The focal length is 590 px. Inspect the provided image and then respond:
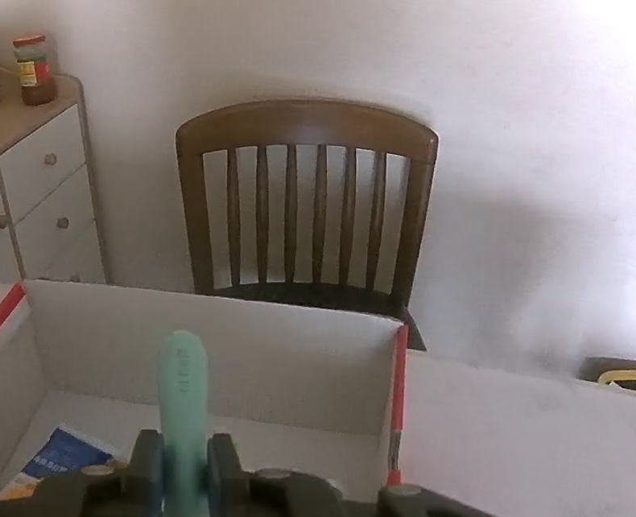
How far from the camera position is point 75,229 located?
3.751ft

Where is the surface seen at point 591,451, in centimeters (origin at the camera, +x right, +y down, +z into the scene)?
(22.9, 14.7, 43.5)

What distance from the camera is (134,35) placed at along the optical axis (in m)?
1.047

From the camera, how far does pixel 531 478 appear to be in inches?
16.23

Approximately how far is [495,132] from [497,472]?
76.8 centimetres

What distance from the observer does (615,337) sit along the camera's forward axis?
123.2 centimetres

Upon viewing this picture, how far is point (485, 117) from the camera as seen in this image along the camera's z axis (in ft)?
3.430

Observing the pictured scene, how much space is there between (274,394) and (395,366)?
0.353 feet

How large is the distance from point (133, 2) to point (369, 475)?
0.950 m

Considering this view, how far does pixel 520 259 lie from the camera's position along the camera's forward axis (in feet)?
3.866

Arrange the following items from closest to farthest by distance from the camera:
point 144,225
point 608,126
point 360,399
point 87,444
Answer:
point 87,444, point 360,399, point 608,126, point 144,225

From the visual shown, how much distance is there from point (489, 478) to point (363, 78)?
79.3 cm

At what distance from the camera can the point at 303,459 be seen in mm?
417

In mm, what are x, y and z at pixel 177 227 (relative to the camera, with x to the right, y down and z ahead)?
(-298, -68, 1258)

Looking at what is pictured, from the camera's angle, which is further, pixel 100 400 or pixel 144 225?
pixel 144 225

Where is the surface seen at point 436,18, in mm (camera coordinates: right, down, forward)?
(219, -409, 968)

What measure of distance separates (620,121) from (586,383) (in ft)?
2.278

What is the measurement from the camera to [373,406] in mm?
422

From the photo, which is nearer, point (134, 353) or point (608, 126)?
point (134, 353)

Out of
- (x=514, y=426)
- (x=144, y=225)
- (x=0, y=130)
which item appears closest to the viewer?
(x=514, y=426)

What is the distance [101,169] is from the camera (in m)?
1.207

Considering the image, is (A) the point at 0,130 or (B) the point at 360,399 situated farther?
(A) the point at 0,130

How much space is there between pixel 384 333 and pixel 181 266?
3.235 feet
